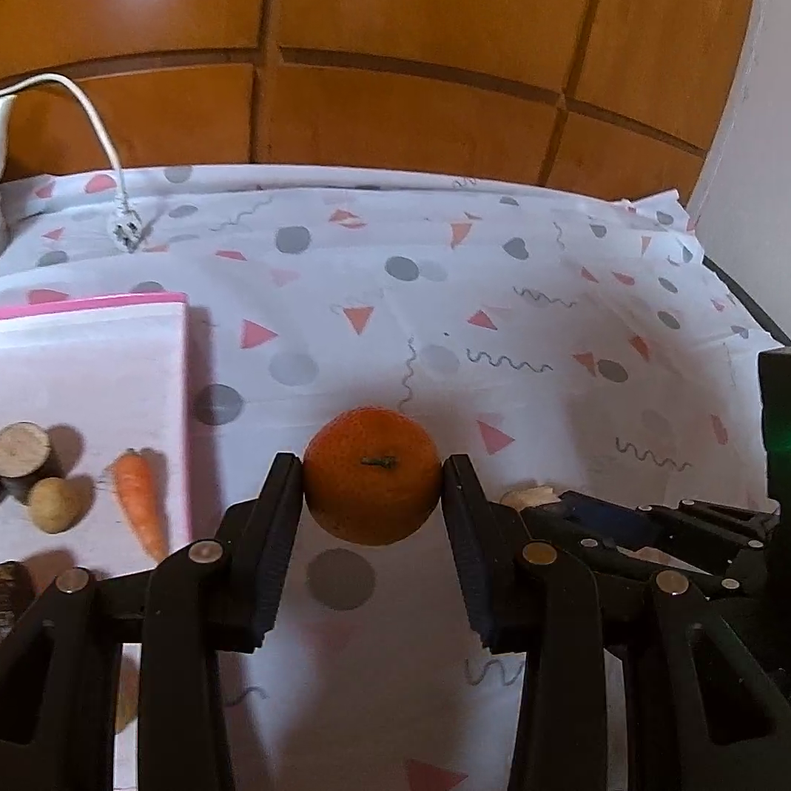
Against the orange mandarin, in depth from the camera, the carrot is farther.
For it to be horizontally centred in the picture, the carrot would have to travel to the right.
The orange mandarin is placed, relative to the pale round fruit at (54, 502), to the right in this shot.
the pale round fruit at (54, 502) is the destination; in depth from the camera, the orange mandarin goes farther
